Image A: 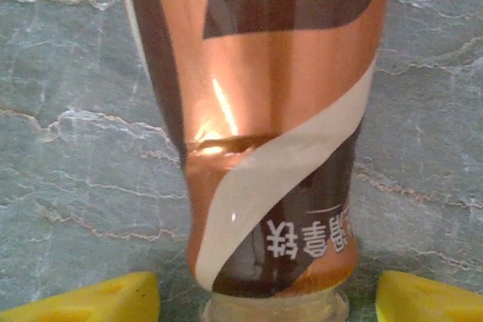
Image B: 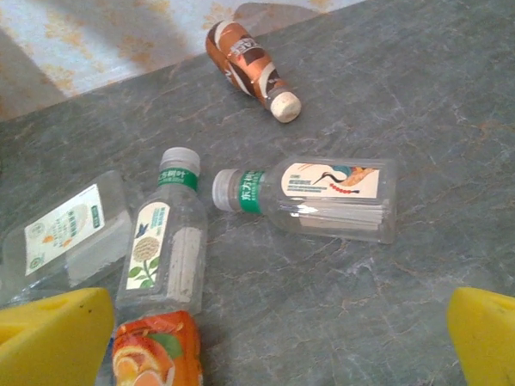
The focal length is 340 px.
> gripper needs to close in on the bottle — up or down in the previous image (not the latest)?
Up
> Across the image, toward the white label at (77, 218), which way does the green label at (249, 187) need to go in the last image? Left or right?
Left
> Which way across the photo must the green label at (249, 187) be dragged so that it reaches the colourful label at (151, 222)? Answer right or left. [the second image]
Left
